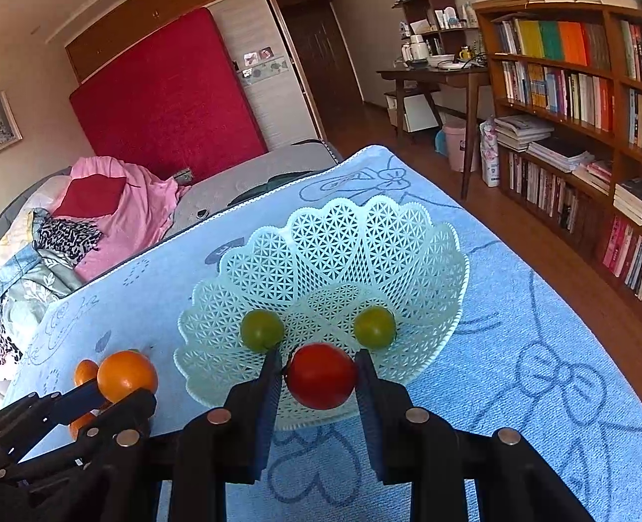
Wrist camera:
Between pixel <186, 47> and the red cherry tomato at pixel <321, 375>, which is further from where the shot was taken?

Pixel <186, 47>.

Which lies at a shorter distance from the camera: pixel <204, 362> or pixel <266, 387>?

Pixel <266, 387>.

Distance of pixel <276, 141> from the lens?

3113 mm.

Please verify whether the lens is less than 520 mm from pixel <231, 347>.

Yes.

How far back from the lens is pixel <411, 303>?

219 mm.

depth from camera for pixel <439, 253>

203 mm.

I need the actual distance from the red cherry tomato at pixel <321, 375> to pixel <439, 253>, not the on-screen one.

136 mm.

